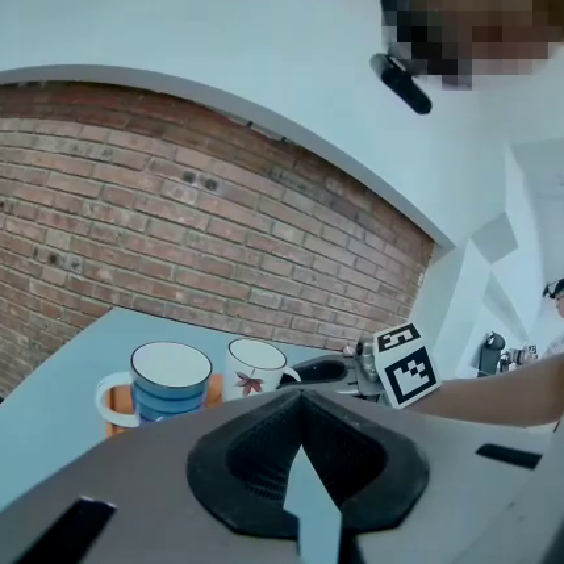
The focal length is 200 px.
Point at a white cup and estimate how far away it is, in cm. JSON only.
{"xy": [241, 380], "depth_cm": 21.1}
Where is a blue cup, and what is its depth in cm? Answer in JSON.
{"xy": [167, 377], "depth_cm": 14.3}
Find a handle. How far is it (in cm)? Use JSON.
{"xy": [132, 420], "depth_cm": 14.5}
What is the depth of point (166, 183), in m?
0.469
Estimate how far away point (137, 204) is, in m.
0.453
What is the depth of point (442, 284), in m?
0.854
